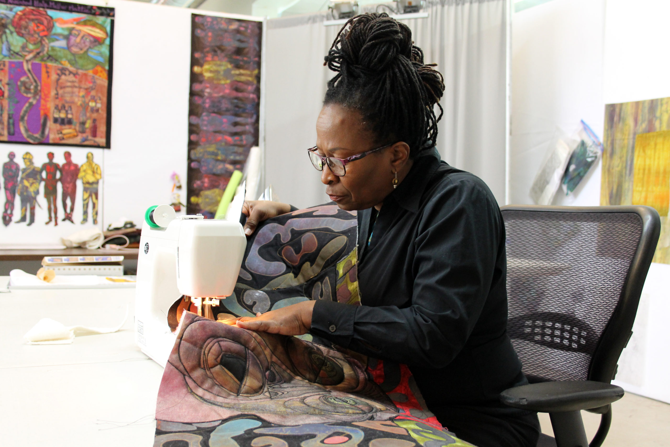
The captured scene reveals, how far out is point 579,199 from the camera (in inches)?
129

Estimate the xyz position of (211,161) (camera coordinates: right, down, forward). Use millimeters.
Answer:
(-892, -447, 3887)

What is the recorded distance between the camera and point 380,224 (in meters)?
1.21

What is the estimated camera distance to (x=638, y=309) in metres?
2.95

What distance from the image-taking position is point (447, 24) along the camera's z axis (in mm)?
3496

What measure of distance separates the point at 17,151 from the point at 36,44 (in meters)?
0.70

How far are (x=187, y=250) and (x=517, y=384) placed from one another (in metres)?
0.74

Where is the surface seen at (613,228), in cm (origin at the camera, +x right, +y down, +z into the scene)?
(66, 1, 127)

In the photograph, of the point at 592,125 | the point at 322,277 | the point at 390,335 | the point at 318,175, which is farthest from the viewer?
the point at 318,175

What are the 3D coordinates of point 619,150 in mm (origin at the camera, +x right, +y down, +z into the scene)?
(1578, -403, 2973)

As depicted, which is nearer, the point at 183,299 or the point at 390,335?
the point at 390,335

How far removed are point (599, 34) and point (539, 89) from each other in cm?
50

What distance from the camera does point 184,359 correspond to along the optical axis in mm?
904

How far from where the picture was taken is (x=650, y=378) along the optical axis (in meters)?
2.85

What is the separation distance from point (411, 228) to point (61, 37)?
3329 mm

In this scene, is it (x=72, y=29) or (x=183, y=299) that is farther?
(x=72, y=29)

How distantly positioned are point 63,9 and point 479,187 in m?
3.46

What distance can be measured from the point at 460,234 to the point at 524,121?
9.60 ft

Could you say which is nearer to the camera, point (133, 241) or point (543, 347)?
point (543, 347)

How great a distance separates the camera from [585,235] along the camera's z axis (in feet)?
4.41

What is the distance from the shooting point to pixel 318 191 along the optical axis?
3828 mm

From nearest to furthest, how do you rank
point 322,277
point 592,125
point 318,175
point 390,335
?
1. point 390,335
2. point 322,277
3. point 592,125
4. point 318,175

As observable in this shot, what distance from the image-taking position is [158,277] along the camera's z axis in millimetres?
1277
